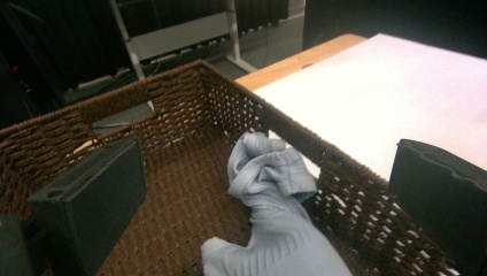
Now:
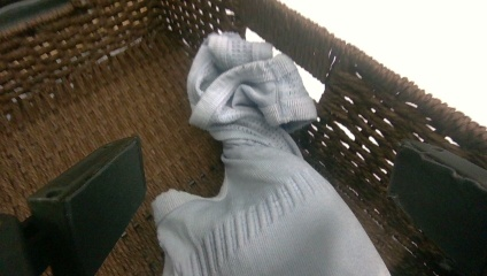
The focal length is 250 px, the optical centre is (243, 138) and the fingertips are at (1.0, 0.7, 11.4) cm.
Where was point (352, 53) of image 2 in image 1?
[331, 149]
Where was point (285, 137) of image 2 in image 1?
[297, 205]
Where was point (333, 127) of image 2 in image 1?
[331, 198]
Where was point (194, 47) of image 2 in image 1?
[232, 137]
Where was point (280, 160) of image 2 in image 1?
[290, 219]
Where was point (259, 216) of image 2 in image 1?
[272, 255]
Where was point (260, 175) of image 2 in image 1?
[275, 229]
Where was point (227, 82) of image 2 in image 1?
[255, 165]
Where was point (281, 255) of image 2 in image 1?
out of view
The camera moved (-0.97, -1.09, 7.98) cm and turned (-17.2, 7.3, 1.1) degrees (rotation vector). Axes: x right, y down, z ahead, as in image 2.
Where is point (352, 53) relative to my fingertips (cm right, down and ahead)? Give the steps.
Same point in image 1: (331, 149)
Lens distortion: small
Without the rotation = (331, 149) rotated by (17.2, -7.3, -1.1) degrees = (298, 72)
Shift in x = 298 - 352 = -54 px
Pixels from centre = 298 - 243 = 55 px
Depth = (focal length * move right - pixels from centre * move ahead) / shift = (250 * (-0.97) - 55 * 7.98) / (-54) = (-242.5 - 438.9) / (-54) = -681.4 / (-54) = 12.6 cm
Right of the camera = (x - centre x) * depth / focal length = (352 - 243) * 12.6 / 250 = 5.5 cm
Down from the camera = (y - centre y) * depth / focal length = (53 - 138) * 12.6 / 250 = -4.3 cm
Offset = (right, down, depth) - fingertips = (5.5, -4.3, 12.6) - (1.0, 0.7, 11.4) = (4.5, -5.0, 1.2) cm
Between the fingers? no
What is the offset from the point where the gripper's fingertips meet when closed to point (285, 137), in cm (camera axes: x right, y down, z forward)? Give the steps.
Same point in image 1: (297, 205)
Lens distortion: small
Without the rotation = (297, 205) rotated by (17.2, -7.3, -1.1) degrees = (263, 127)
Shift in x = 263 - 285 = -22 px
Pixels from centre = 263 - 243 = 20 px
Depth = (focal length * move right - pixels from centre * move ahead) / shift = (250 * (-0.97) - 20 * 7.98) / (-22) = (-242.5 - 159.6) / (-22) = -402.1 / (-22) = 18.3 cm
Right of the camera = (x - centre x) * depth / focal length = (285 - 243) * 18.3 / 250 = 3.1 cm
Down from the camera = (y - centre y) * depth / focal length = (137 - 138) * 18.3 / 250 = -0.1 cm
Offset = (right, down, depth) - fingertips = (3.1, -0.1, 18.3) - (1.0, 0.7, 11.4) = (2.1, -0.8, 6.9) cm
Between the fingers? no
